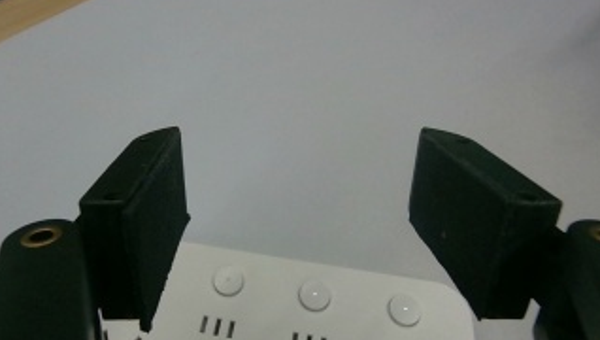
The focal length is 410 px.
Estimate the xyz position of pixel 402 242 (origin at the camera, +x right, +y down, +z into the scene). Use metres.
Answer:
(0.061, 0.043, 0.249)

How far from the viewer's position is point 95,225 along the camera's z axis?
7.3 cm

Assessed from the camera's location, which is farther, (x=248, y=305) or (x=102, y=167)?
(x=102, y=167)

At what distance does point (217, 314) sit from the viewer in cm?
19.0

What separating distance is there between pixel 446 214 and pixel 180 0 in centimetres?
37.7

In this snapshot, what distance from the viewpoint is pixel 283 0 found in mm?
397

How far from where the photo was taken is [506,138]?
11.81 inches

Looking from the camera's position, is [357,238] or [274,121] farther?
[274,121]

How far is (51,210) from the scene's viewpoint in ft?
0.82

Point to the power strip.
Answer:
(304, 325)

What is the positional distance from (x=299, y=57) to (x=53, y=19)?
238 millimetres

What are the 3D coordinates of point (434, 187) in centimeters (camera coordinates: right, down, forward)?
(3.2, 0.4, 10.0)

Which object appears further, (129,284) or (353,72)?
(353,72)

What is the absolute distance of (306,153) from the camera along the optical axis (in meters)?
0.29

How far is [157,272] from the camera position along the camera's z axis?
0.09 metres

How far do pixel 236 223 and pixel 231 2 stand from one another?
9.50 inches

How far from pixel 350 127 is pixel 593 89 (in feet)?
0.64

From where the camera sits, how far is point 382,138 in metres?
0.30
